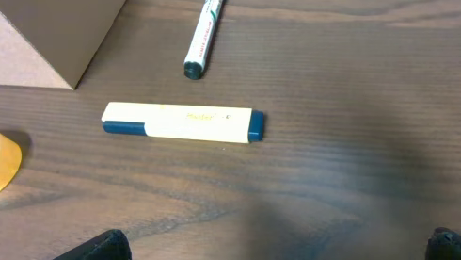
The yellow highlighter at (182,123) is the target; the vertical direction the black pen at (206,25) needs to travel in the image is down.
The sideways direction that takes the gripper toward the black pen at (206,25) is left.
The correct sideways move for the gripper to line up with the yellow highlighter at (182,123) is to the left.
